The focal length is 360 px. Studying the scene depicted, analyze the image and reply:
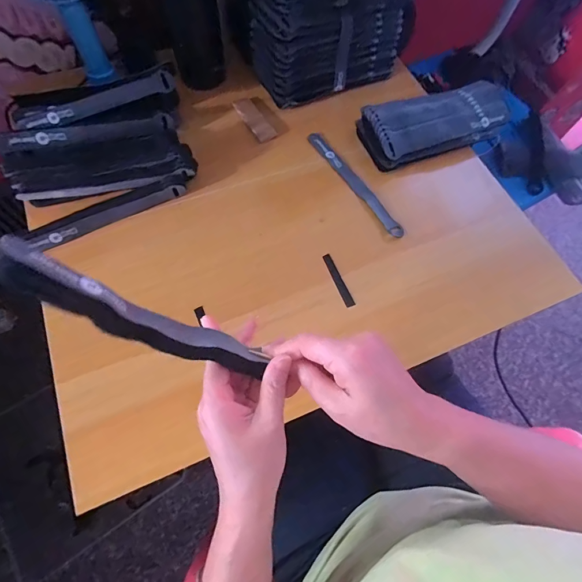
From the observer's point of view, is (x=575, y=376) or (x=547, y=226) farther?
(x=547, y=226)

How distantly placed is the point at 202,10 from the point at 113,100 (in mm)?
178

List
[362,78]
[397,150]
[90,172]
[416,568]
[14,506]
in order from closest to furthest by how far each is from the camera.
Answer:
[416,568]
[90,172]
[397,150]
[362,78]
[14,506]

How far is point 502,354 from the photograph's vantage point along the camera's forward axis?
963mm

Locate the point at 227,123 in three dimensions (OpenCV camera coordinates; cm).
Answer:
(-9.6, -25.4, 54.2)

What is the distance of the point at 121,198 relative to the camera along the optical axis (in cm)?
45.0

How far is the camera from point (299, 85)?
0.526m

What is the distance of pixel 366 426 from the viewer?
0.252 metres

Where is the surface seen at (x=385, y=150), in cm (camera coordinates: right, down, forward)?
(12.9, -19.2, 48.8)

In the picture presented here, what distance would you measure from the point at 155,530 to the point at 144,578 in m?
0.087

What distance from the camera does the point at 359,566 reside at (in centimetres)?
31.4

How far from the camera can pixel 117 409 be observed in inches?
15.44

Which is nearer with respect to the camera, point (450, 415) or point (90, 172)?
point (450, 415)

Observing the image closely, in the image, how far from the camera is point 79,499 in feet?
1.055

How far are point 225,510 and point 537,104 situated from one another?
1447 mm

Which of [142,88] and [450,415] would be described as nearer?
[450,415]

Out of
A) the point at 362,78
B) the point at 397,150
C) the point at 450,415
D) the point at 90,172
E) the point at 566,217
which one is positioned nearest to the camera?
the point at 450,415

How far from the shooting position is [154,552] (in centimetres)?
71.3

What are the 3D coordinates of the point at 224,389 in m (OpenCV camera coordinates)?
(-0.049, 0.072, 0.263)

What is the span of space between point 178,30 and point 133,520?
2.886 ft

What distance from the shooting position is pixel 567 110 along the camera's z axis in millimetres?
1180

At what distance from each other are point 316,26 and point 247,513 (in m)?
0.566

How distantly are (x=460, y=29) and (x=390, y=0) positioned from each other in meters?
0.851
